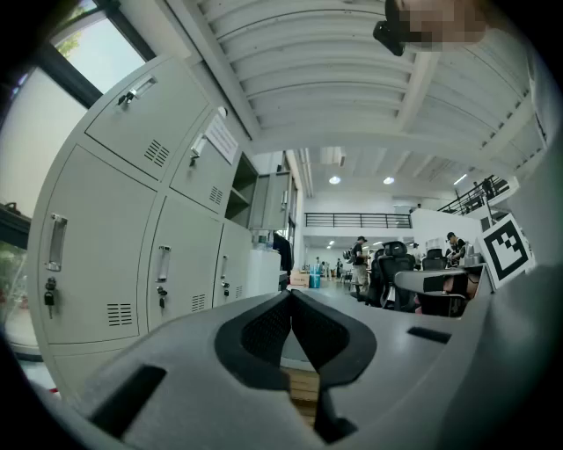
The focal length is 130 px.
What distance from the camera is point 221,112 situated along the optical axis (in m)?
0.520

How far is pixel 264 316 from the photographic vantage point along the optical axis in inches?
2.79

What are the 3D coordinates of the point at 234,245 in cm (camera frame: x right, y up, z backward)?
(-26.8, -10.8, -67.2)

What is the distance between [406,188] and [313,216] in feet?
16.881

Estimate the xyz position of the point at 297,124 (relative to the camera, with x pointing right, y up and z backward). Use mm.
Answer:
(162, 1314, -1480)

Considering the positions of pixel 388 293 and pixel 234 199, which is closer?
pixel 234 199

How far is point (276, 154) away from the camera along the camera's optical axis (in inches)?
104.31

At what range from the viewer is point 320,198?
679.4cm

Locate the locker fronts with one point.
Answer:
[115, 247]

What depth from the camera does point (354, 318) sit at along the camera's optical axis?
6.1 centimetres

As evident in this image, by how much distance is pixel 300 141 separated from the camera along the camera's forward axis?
1.495 metres

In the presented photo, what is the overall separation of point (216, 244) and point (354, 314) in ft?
1.953

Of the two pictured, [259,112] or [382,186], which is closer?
[259,112]

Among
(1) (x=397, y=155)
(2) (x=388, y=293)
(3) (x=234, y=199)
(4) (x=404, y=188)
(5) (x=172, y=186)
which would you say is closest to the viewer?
(5) (x=172, y=186)

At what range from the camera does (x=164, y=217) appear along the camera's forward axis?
32.0 cm

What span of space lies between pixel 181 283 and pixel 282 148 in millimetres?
1806

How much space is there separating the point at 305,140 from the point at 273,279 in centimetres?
161.6

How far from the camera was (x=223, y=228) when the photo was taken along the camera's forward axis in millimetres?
587
